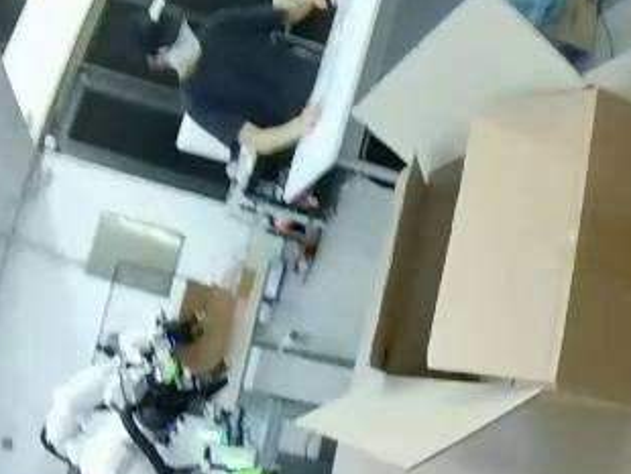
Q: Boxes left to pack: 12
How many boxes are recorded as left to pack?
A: 12 boxes
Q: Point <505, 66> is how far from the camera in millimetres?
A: 606 mm.
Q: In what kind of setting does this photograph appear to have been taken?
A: An indoor workspace or robotics lab
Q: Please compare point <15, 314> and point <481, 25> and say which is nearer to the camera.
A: Point <481, 25>.
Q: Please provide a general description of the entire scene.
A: The image is turned on its side and somewhat blurry, with an open cardboard box on the right. A person wearing a dark cap, a face covering and a dark short-sleeved shirt is at a white table near the top. White and black robotic equipment with small green and blue lights is at the lower left.
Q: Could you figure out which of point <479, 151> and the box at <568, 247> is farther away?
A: Point <479, 151>.
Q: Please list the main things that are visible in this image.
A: Open cardboard box, seated person, robotic equipment, tables
